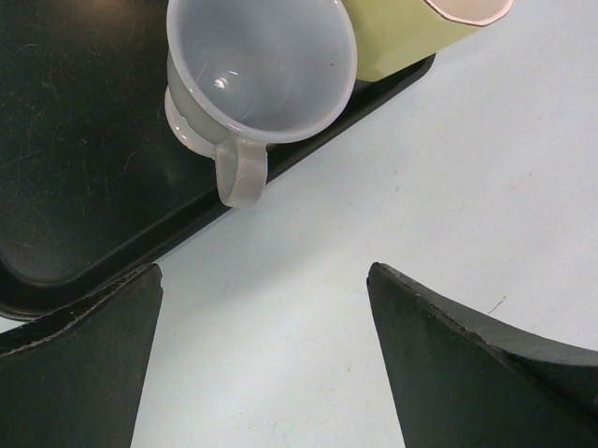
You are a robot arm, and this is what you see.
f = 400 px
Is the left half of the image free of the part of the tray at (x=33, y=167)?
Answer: no
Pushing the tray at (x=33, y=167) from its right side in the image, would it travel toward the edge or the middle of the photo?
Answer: the edge
